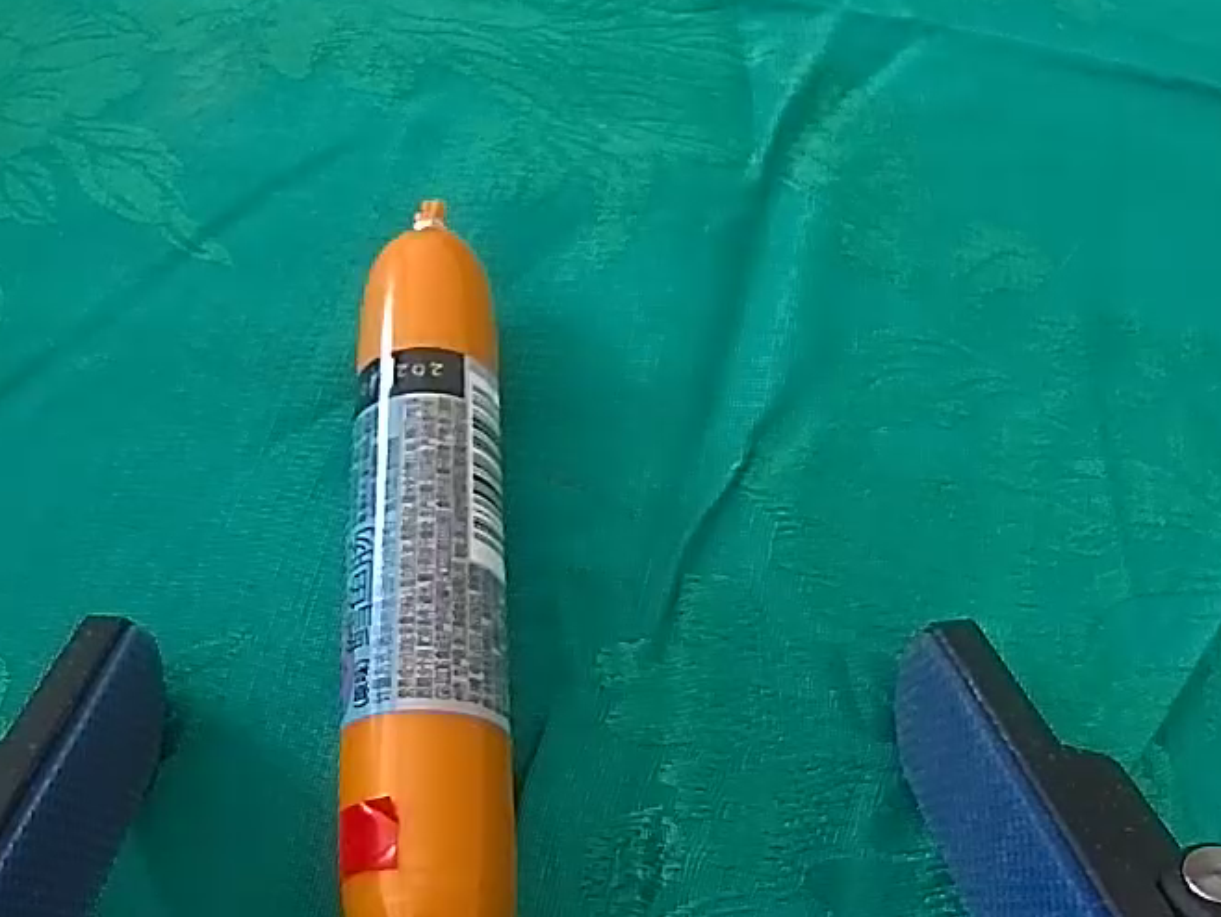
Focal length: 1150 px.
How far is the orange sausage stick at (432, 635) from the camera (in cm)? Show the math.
Physical size ≈ 1.6 cm
Endpoints: (346, 635), (507, 635)
Size in pixels = 507 - 346 = 161 px
Depth = focal length × physical size / size in pixels = 1150 × 1.6 / 161 = 11.4 cm
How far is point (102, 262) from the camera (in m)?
0.159
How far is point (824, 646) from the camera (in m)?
0.121
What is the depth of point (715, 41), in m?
0.187
